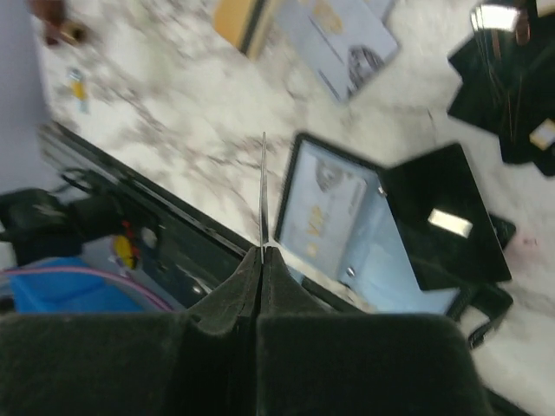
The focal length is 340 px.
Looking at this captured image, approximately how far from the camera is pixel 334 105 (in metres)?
0.242

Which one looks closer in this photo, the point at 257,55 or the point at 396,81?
the point at 396,81

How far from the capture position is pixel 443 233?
207mm

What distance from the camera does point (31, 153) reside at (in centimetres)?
64.5

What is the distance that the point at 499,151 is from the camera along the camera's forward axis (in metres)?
0.186

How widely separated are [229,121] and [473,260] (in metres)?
0.225

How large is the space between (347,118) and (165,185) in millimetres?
258

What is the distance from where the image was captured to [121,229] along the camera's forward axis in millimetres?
490

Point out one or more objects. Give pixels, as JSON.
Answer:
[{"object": "thin card", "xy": [262, 185]}]

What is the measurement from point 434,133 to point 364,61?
0.063m

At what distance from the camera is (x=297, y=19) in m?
0.236

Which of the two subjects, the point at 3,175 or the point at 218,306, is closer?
the point at 218,306

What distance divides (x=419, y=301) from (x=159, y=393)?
22.8cm

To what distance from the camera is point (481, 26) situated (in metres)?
0.175

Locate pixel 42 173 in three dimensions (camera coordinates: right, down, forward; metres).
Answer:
(-0.474, -0.072, 0.673)

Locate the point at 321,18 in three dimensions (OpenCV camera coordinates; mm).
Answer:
(28, -127, 225)

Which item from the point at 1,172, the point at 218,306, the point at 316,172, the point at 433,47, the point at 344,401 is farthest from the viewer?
the point at 1,172

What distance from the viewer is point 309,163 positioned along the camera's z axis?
257 millimetres
